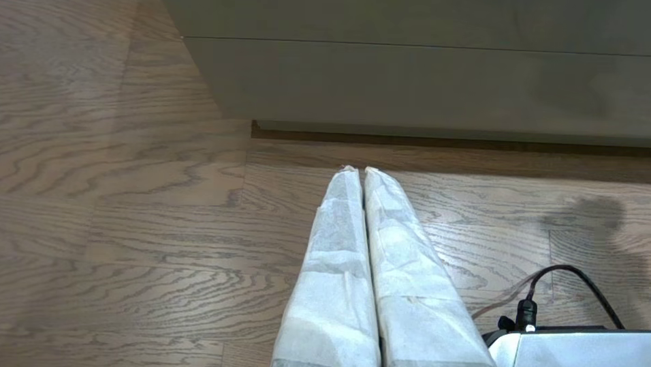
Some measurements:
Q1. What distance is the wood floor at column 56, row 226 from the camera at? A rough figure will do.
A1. approx. 90 cm

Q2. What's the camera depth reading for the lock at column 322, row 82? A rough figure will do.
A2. not found

